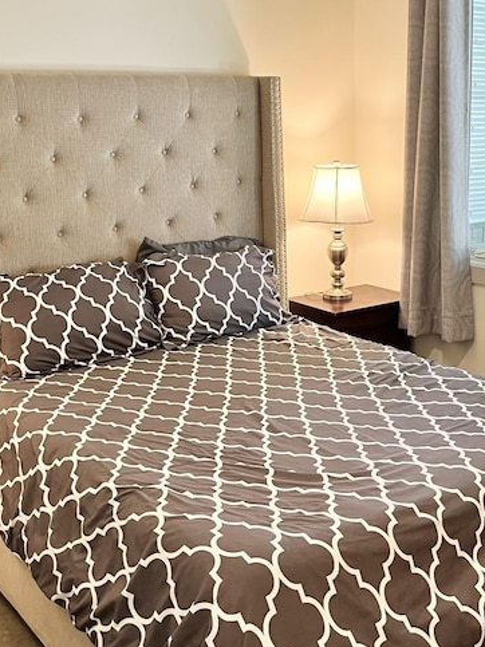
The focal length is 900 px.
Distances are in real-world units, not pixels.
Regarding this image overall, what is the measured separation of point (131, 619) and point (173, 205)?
211cm

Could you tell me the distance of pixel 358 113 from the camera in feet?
14.2

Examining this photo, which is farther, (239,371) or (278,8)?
(278,8)

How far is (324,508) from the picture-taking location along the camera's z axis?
205cm

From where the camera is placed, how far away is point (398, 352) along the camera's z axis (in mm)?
3226

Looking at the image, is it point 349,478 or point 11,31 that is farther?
point 11,31

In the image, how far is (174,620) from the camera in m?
1.84

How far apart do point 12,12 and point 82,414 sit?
1619 mm

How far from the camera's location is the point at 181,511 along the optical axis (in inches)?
80.8

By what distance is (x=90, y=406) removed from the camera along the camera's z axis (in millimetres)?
2749

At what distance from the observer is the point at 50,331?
3.11m

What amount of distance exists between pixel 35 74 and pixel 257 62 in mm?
1086

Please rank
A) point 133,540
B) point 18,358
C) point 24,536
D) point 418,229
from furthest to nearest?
1. point 418,229
2. point 18,358
3. point 24,536
4. point 133,540

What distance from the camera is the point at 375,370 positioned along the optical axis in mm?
3038

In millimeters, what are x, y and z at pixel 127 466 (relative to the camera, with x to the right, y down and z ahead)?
(-288, 359, 2313)

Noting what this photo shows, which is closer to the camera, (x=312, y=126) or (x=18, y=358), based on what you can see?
(x=18, y=358)

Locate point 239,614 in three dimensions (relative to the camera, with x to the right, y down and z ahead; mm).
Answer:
(-5, 555, 1775)

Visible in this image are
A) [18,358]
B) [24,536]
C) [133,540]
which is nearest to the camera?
[133,540]

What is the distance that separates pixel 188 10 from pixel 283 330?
1.42m

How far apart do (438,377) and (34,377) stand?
134cm

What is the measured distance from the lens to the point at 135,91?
3.55 metres

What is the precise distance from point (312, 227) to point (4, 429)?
80.7 inches

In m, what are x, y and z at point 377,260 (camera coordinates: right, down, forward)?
(0.67, -0.31, 4.40)
